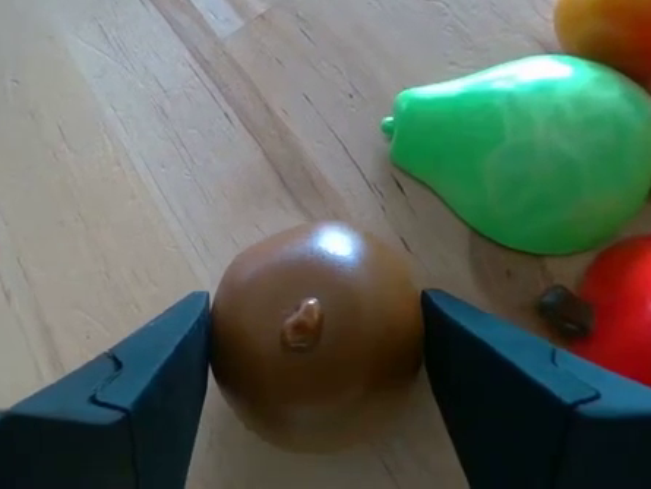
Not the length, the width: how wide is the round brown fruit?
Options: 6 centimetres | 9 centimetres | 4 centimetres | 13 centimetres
4 centimetres
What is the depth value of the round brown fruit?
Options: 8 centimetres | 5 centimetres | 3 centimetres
8 centimetres
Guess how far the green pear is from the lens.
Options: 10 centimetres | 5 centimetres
10 centimetres
